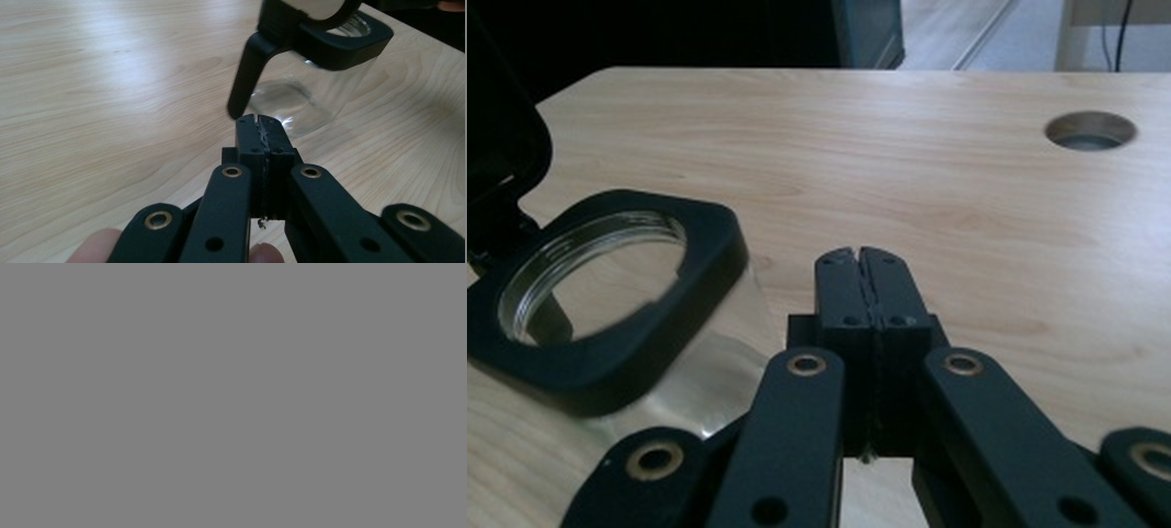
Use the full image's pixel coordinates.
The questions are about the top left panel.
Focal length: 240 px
The depth of the surface at (184, 138) is 17.1 centimetres.
Relative to the camera, the surface at (82, 89) sits at a depth of 18.6 centimetres.
Relative to the camera, the surface at (422, 159) sits at a depth of 20.1 centimetres.
From the viewpoint of this photo, the surface at (380, 108) is 23.9 centimetres away.
The real-world distance between the surface at (184, 138) and the surface at (422, 159) is approximately 20.0 centimetres.
